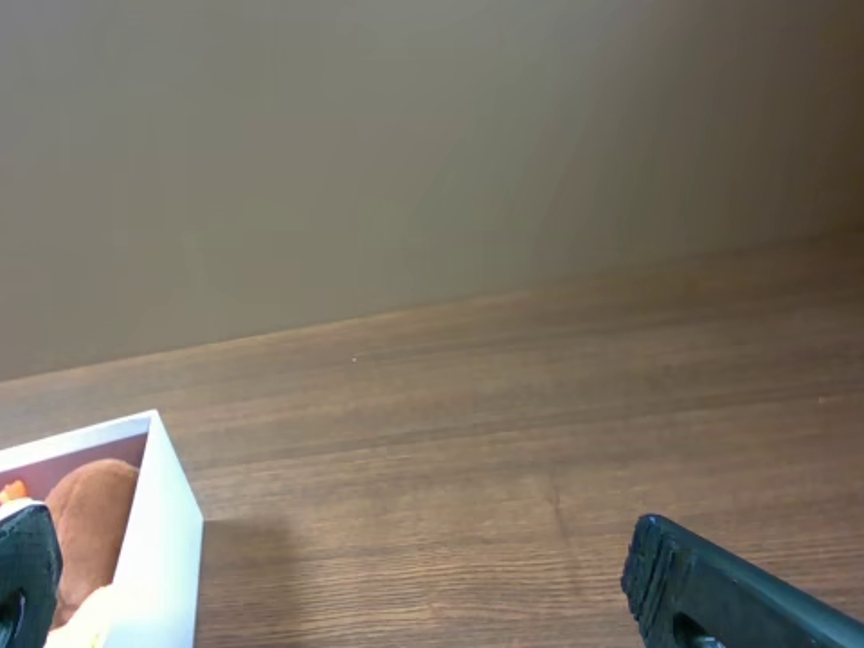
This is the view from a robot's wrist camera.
What is the projected distance from the fingertips to the brown toy located at <92, 495> along the approach direction?
Answer: 6.5 inches
Left/right offset of the brown toy located at <92, 495> with respect to the end effector?
Answer: 5.4 inches to the left
